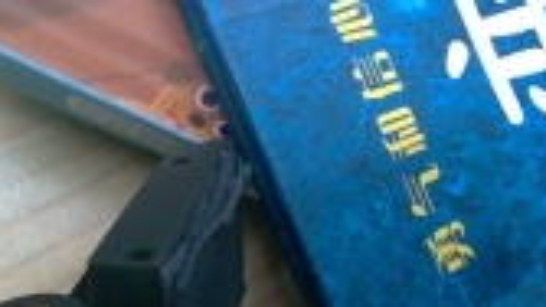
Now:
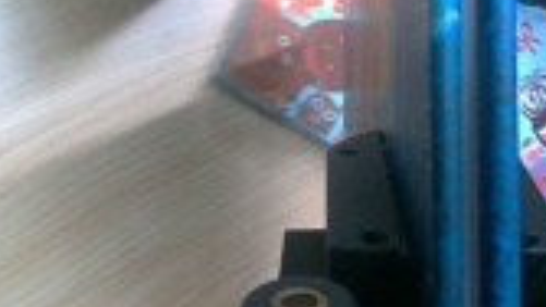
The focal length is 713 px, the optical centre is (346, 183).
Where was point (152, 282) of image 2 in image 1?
out of view
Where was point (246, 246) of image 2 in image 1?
out of view
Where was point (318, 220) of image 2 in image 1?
out of view
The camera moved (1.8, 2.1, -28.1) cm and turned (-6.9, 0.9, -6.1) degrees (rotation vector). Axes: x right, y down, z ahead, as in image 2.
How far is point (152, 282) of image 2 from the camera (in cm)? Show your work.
Same point in image 1: out of view, so can't triangulate
Estimated depth ≈ 36.2 cm
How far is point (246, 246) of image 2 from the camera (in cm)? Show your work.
Same point in image 1: out of view, so can't triangulate
Estimated depth ≈ 39.0 cm
